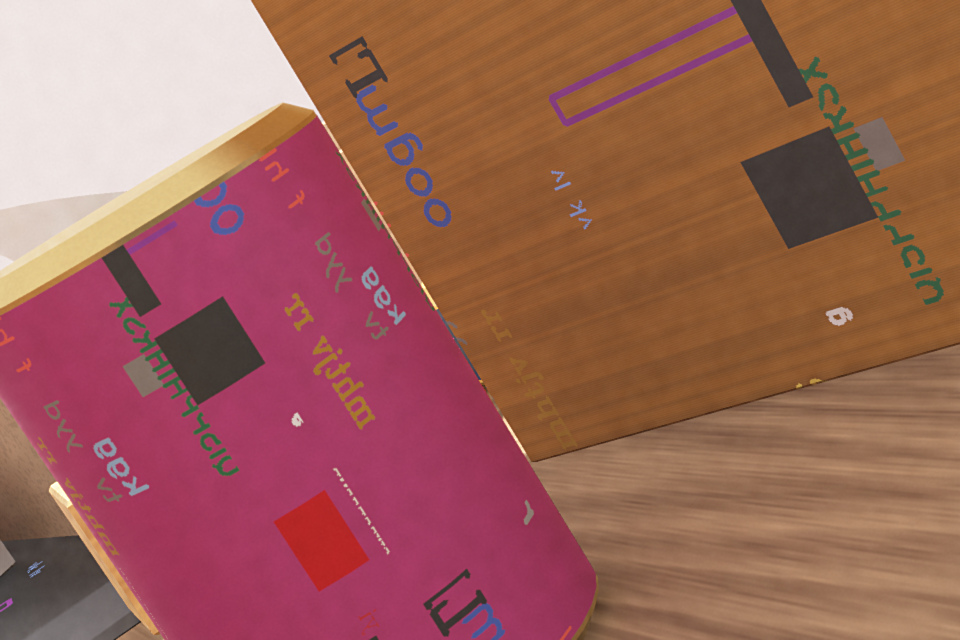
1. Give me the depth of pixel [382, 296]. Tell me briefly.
Looks like 11.1 inches.
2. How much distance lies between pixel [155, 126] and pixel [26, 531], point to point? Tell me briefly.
Looks like 105.3 inches.
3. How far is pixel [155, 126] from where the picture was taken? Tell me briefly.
129.1 inches.
